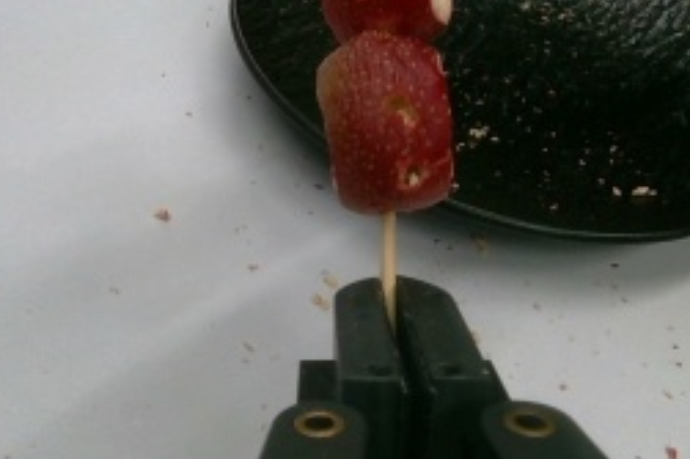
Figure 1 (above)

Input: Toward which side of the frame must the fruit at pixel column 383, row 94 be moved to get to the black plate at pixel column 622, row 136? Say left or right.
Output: right
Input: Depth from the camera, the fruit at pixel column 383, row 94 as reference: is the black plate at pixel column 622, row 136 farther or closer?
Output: farther
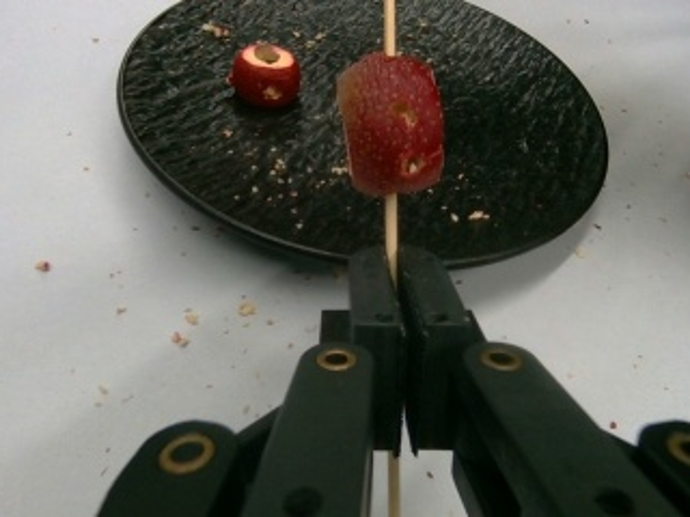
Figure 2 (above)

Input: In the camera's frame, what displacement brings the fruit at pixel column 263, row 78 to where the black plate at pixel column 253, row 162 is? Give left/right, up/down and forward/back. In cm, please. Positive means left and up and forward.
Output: [+0.1, -3.8, -1.6]
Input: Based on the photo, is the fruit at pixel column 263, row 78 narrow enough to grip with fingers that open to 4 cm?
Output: yes
